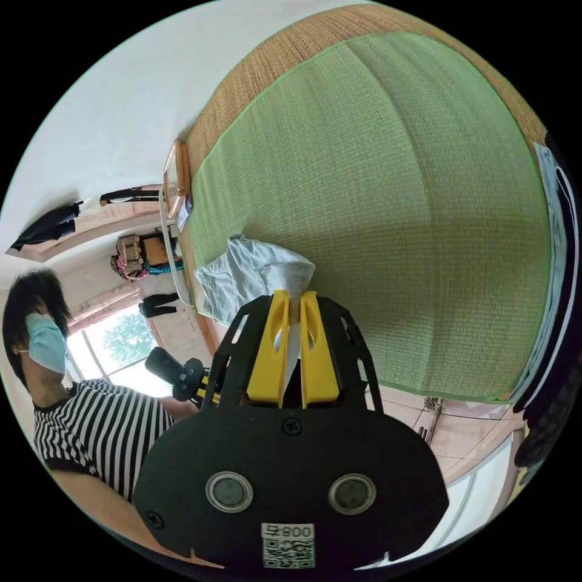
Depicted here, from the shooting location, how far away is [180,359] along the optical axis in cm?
269.3

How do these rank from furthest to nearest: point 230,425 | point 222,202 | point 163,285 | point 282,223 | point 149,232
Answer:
point 163,285 → point 149,232 → point 222,202 → point 282,223 → point 230,425

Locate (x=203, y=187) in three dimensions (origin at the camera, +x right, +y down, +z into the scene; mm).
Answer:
(-359, -429, 533)

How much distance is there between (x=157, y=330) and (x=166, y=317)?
289mm

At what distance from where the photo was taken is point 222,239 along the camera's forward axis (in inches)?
20.93

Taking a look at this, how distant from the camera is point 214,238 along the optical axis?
0.57m

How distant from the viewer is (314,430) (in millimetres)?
44

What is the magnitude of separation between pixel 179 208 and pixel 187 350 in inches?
115.28

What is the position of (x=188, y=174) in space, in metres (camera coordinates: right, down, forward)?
(-0.495, -0.563, 0.581)

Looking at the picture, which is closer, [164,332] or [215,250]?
[215,250]

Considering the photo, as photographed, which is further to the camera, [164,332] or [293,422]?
[164,332]

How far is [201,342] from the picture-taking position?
2973 millimetres

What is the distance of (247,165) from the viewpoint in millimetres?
342

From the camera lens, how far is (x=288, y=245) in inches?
13.65

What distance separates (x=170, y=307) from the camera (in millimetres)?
2537

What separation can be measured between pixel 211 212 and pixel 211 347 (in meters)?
3.17

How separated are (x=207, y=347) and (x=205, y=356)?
19.8 cm

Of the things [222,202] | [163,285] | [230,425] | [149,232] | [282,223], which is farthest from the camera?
[163,285]

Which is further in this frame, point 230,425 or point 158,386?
point 158,386

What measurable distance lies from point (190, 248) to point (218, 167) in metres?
0.55

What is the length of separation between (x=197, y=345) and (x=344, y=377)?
11.662ft

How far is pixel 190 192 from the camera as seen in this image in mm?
628

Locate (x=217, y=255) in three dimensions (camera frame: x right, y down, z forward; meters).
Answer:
(-0.287, -0.152, 0.589)
